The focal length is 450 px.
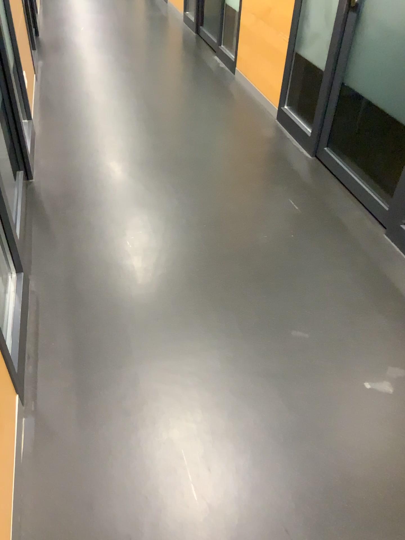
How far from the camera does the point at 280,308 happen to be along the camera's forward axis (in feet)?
6.34

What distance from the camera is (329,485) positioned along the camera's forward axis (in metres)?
1.36

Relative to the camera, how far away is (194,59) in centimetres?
470

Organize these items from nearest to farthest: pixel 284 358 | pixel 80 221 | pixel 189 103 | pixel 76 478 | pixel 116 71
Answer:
pixel 76 478
pixel 284 358
pixel 80 221
pixel 189 103
pixel 116 71

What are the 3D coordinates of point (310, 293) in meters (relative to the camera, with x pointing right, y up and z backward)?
(0.49, -0.13, -2.01)

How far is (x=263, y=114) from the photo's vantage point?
3.60 meters

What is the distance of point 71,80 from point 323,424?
3.74m

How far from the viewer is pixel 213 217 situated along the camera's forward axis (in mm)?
2438

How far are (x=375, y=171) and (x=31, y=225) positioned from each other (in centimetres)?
211

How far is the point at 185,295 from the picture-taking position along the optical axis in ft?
6.45

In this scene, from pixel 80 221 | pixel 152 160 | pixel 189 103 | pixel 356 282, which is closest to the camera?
pixel 356 282

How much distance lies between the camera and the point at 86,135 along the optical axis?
3.16 metres

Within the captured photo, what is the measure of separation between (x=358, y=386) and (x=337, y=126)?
7.80 ft

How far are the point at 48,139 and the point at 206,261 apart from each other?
5.53 ft

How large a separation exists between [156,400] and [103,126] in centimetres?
234

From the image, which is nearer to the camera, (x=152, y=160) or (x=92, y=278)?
(x=92, y=278)

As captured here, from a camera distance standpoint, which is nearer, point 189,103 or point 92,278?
point 92,278

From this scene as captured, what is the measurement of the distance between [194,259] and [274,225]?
52cm

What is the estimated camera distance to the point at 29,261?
2.02m

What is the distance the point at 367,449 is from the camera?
145 cm

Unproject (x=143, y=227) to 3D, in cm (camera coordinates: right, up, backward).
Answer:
(-30, 19, -233)

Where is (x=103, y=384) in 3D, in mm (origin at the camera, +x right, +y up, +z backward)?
(-349, -425, -1598)

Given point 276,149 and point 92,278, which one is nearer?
point 92,278
